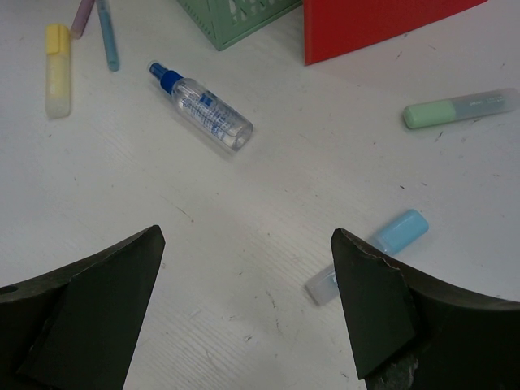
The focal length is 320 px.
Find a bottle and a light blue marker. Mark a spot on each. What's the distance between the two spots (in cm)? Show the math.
Bottle: at (196, 103), depth ≈ 31.3 cm
Light blue marker: at (103, 11), depth ≈ 37.4 cm
Offset in the image plane ≈ 17.9 cm
Depth offset = 37.4 - 31.3 = 6.1 cm
Straight-line distance = sqrt(offset in the image plane^2 + depth offset^2) = sqrt(17.9^2 + 6.1^2) = 18.9 cm
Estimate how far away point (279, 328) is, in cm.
26.8
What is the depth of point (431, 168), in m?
0.31
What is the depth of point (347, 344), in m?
0.26
